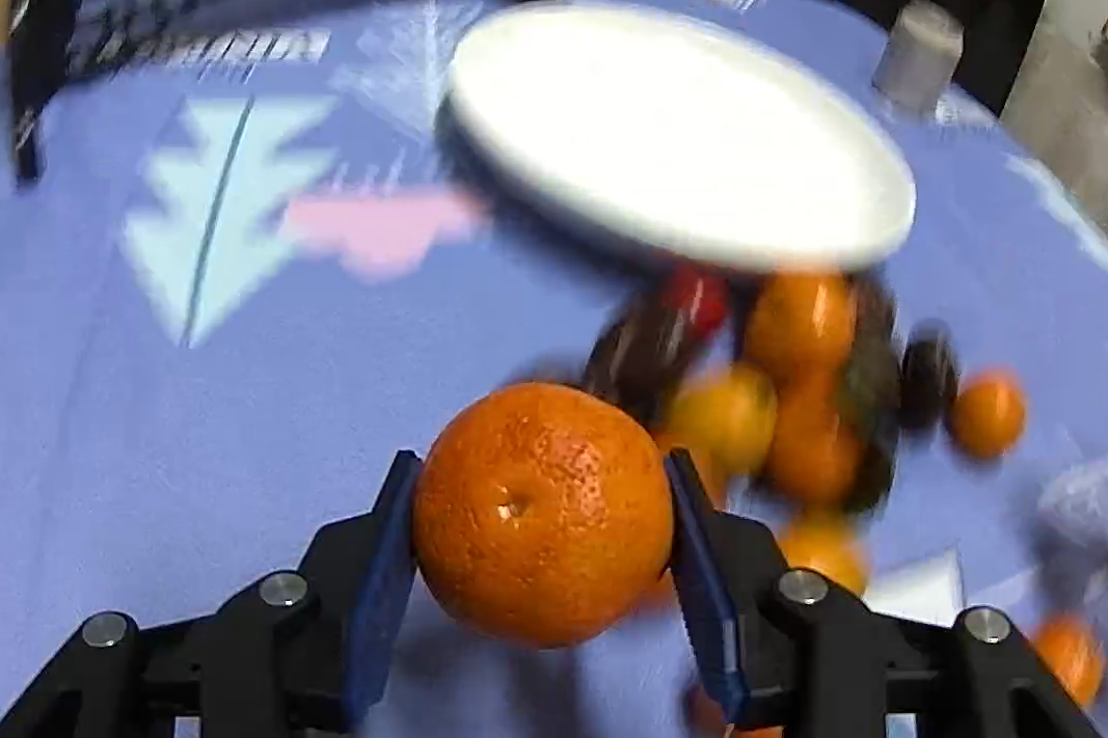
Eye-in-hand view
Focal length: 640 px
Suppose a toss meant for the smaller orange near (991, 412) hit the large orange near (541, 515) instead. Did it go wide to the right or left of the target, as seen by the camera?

Left

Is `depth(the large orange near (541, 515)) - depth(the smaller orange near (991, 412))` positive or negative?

Negative

